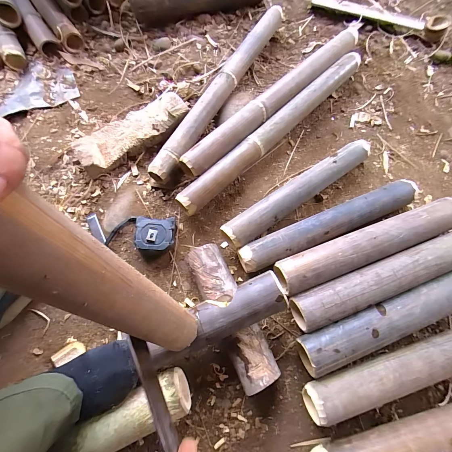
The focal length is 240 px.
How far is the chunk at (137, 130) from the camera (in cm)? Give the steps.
Edge pixels: (79, 162), (187, 105)
Physical size ≈ 30.6 cm
Size in pixels = √((187 − 79)² + (162 − 105)²) = 122 px
Distance from the camera = focal length × physical size / size in pixels = 240 × 30.6 / 122 = 60.2 cm
